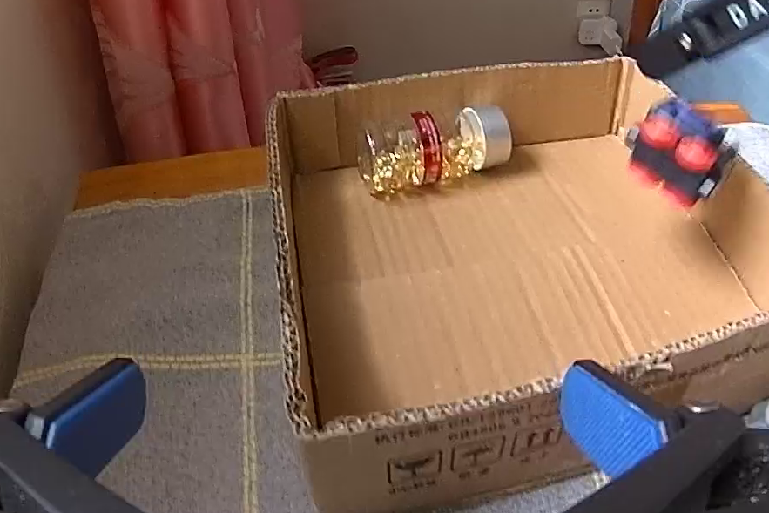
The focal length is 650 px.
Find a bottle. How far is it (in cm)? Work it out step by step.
Pixel: (416, 151)
Opposite edges: (358, 164), (509, 127)
Size in pixels = √((509 - 358)² + (164 - 127)²) = 155 px
Actual size ≈ 9.8 cm
Distance from the camera = focal length · actual size / size in pixels = 650 · 9.8 / 155 = 41.1 cm
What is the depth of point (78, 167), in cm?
51.9
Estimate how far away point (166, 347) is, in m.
0.33
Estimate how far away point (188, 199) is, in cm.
42.7
